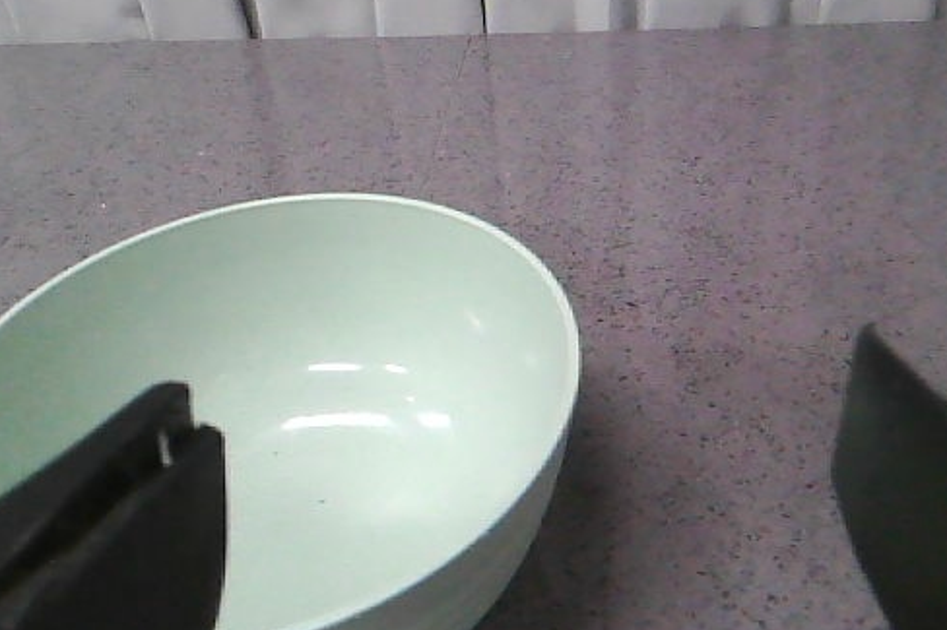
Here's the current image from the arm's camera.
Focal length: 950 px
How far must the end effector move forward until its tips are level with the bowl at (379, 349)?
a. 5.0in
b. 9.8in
b

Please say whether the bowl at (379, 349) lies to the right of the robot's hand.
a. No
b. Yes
a

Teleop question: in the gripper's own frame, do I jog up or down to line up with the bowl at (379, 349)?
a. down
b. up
a

